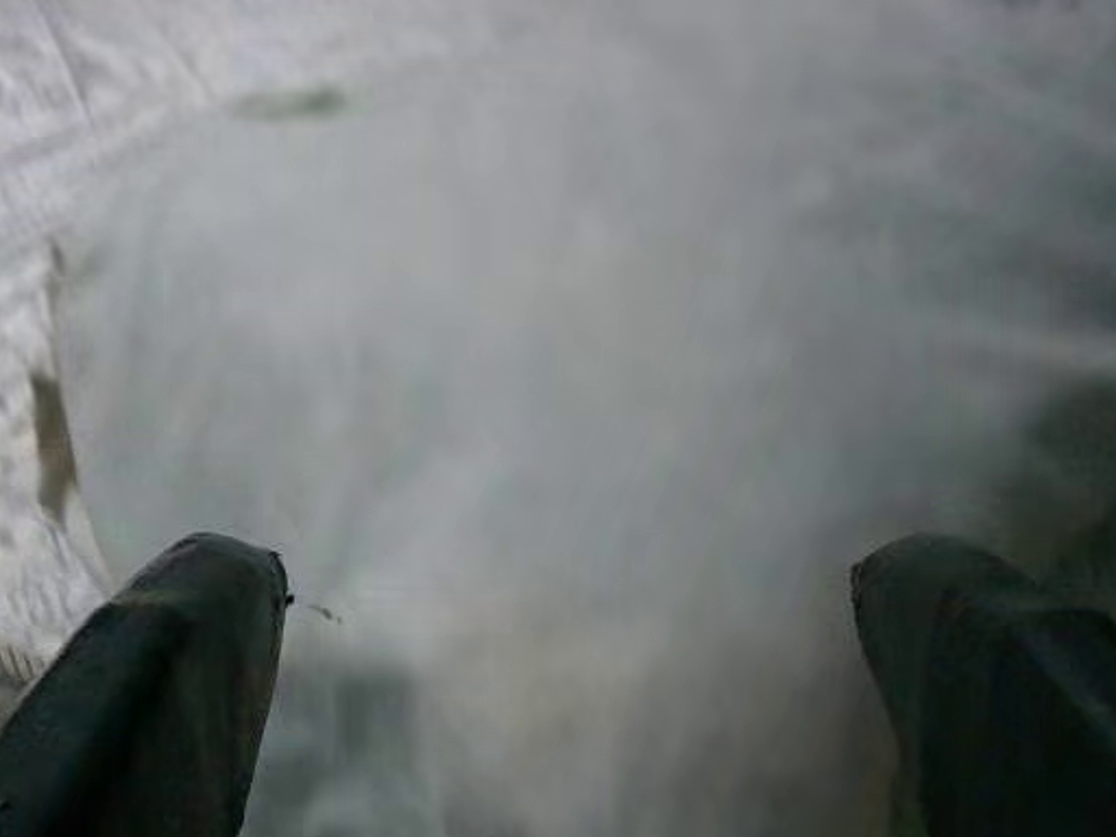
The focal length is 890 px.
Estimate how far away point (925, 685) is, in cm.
8.9
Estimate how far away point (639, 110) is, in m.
0.240
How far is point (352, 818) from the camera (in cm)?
19.5
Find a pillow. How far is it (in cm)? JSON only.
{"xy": [556, 391], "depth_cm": 18.2}
